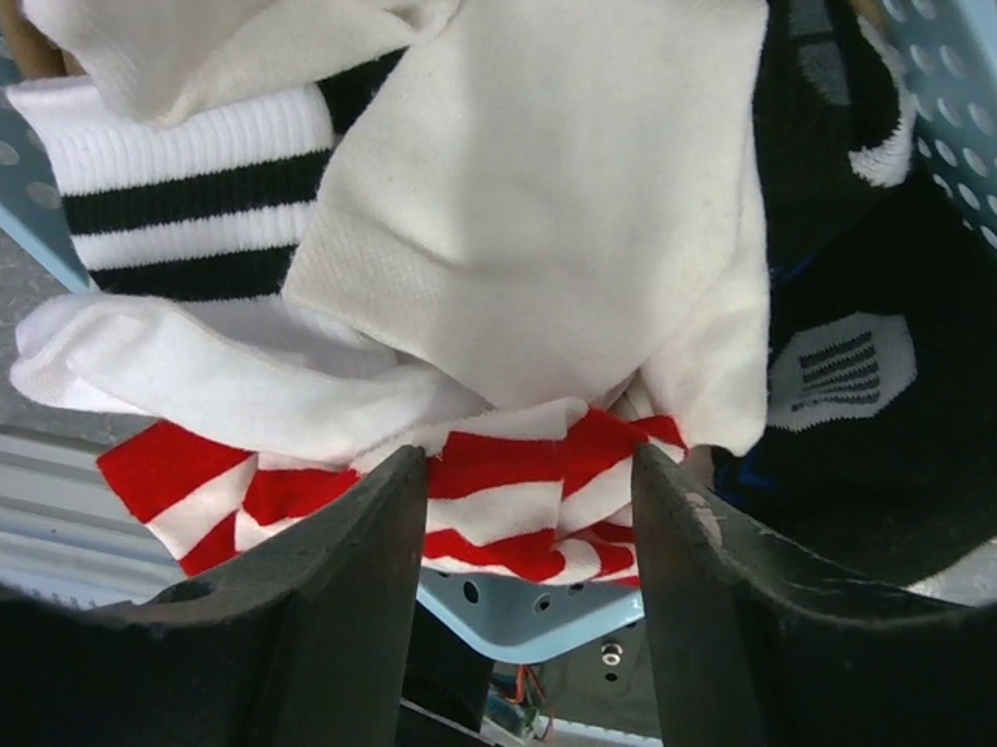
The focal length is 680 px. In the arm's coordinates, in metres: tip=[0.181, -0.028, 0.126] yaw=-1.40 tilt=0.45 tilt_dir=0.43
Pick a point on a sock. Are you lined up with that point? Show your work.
Sock: pixel (890, 473)
Where the gripper would land: (529, 449)
Error right in the picture ≈ 0.084 m
Error up in the picture ≈ -0.007 m
Picture right, in the arm's axes = (cos(yaw), sin(yaw)) = (cos(-1.40), sin(-1.40)) = (0.170, -0.985)
Picture up, in the arm's axes = (-sin(yaw), cos(yaw)) = (0.985, 0.170)
Move = error right * picture right + error up * picture up = 0.084 * (0.170, -0.985) + (-0.007) * (0.985, 0.170) = (0.007, -0.084) m
New position = tip + move = (0.181, -0.028) + (0.007, -0.084) = (0.188, -0.112) m
Distance to move = sqrt(0.007^2 + (-0.084)^2) = 0.084 m
Lined up (within 0.02 m)? 0.084 >= 0.02, so no
